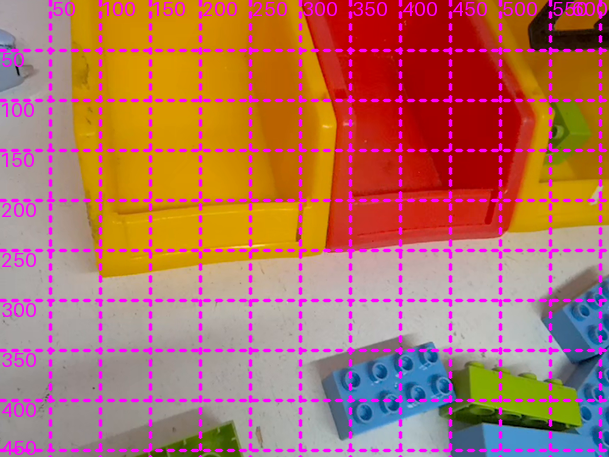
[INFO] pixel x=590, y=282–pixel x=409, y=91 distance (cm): 18.3
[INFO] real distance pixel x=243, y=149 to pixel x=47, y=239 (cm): 13.2
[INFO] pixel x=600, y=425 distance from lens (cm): 27.2
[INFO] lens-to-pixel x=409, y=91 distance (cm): 38.2
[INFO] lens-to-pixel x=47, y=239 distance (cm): 25.5
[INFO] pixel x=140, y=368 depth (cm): 23.5
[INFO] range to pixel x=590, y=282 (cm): 34.8
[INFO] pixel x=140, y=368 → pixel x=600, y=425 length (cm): 25.7
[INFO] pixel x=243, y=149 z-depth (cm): 31.9
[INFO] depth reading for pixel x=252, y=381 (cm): 24.8
